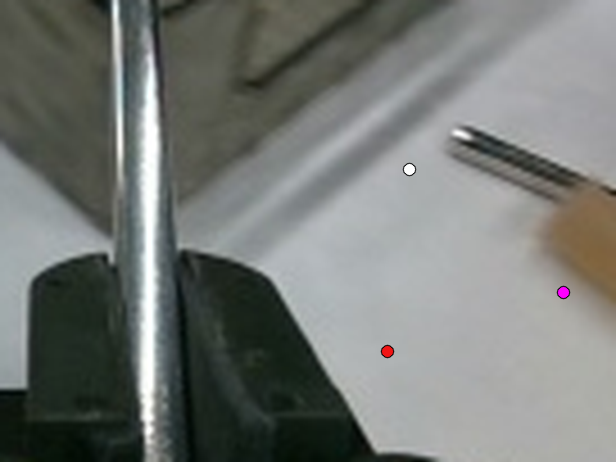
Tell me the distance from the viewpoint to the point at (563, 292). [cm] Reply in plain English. I'd estimate 26 centimeters.
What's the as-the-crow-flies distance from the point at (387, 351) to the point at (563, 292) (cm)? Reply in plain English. That's roughly 5 centimeters.
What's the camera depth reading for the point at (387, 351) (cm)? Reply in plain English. Looks like 24 centimeters.
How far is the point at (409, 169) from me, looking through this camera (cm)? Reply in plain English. 28 centimeters from the camera.
